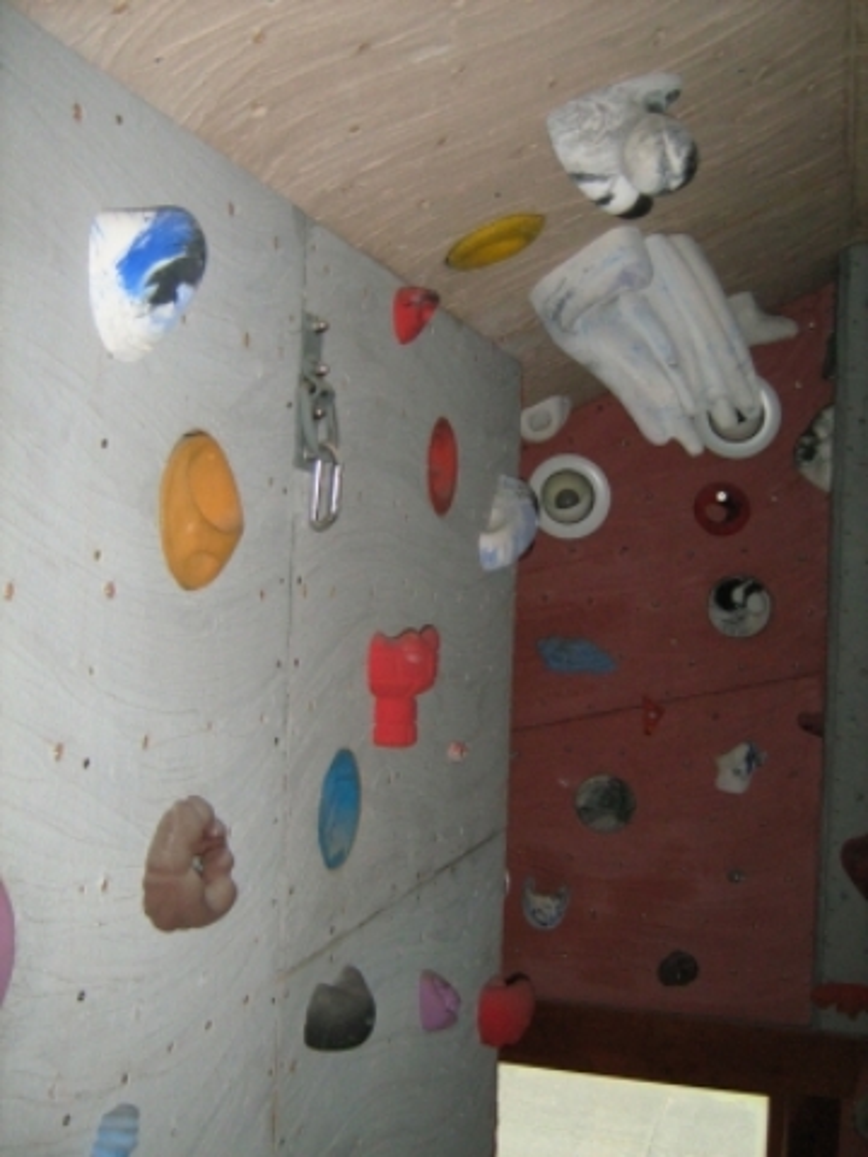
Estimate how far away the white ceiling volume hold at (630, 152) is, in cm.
130.9
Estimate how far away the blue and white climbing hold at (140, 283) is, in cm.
90.1
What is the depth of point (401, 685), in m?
1.467
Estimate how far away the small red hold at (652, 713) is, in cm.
273.0
